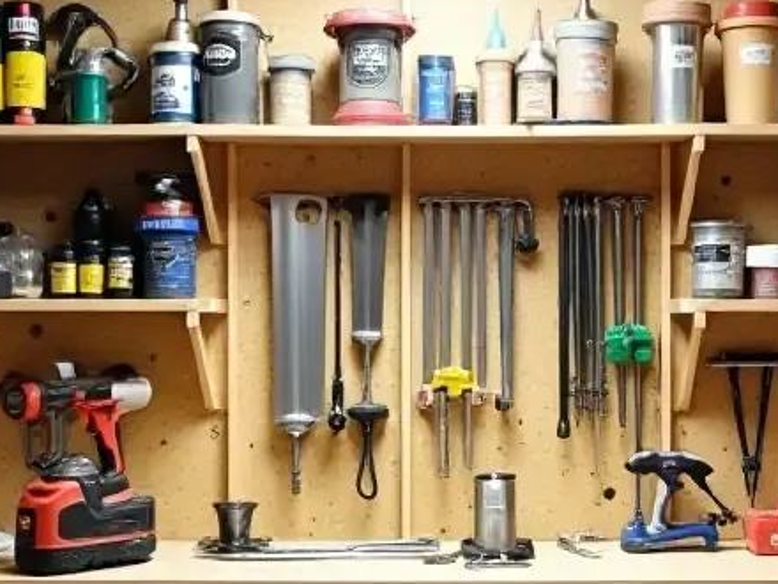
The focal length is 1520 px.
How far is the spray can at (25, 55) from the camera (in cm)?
390.4
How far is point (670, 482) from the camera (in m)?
3.873
